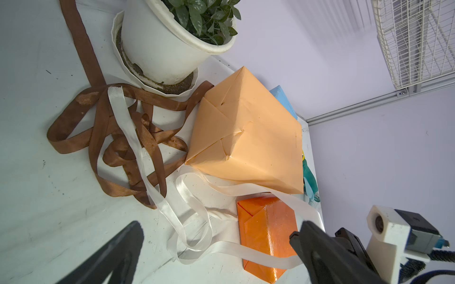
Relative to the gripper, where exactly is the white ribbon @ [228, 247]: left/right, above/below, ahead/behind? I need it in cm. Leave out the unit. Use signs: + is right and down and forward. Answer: [0.9, 25.2, 14.0]
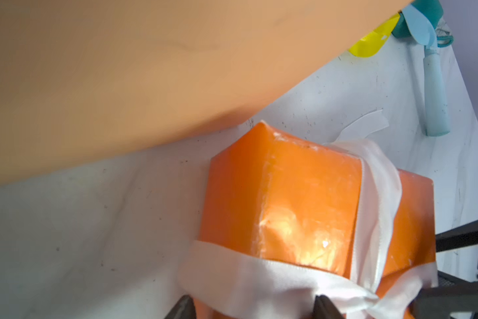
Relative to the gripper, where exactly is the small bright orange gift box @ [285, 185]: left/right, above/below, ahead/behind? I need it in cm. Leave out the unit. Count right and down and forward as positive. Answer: [1.1, -4.6, 1.8]
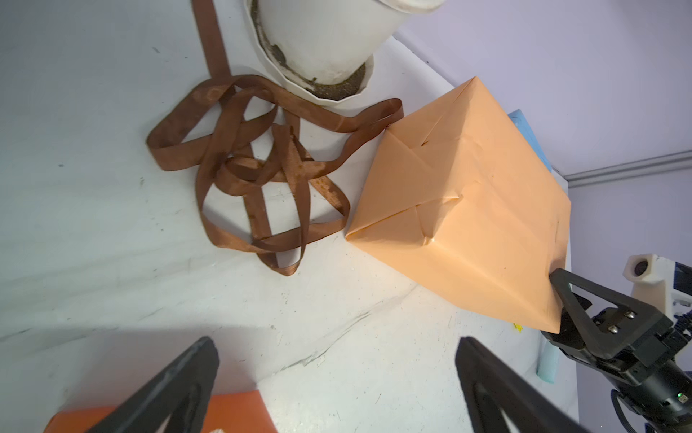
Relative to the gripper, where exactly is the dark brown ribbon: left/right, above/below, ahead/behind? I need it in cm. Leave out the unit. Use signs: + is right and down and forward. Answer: [-9.9, -1.4, 16.5]
